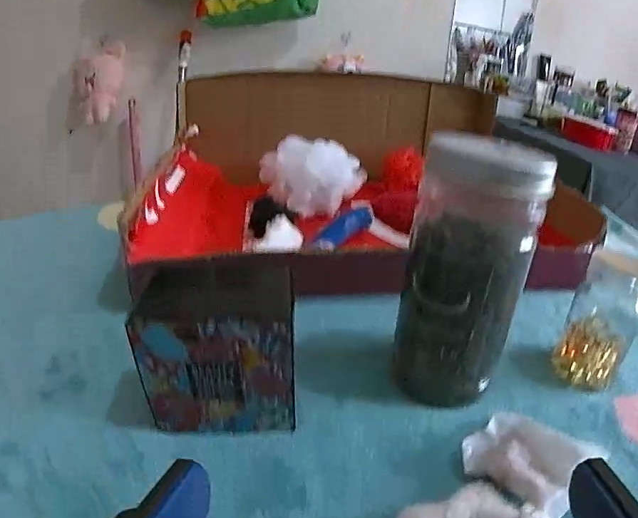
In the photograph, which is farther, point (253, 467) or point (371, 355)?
point (371, 355)

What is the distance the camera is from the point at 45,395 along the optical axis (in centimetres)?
20.6

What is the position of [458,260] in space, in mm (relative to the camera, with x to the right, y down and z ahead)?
(57, 0, 175)

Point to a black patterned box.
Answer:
(215,345)

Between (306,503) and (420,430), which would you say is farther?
(420,430)

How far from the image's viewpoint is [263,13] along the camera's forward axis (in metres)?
1.058

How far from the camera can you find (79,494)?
0.152 metres

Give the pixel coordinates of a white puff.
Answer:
[312, 181]

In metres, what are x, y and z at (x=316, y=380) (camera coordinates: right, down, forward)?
(-0.002, 0.064, 0.225)

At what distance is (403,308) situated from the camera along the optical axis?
0.681ft

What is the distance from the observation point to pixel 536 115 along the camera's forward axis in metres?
1.223

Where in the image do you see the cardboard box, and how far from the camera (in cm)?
(314, 109), 48.7 cm

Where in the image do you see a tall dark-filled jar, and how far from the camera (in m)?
(469, 271), 0.174 m

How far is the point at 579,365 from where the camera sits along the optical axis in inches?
8.45

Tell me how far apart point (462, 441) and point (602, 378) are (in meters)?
0.109

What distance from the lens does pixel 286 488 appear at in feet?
0.536

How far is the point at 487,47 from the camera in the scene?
1280 millimetres

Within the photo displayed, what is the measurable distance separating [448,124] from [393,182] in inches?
4.87

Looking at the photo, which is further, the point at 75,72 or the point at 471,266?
the point at 75,72

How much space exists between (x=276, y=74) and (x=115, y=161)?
3.509 ft

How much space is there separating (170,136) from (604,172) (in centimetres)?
120.9
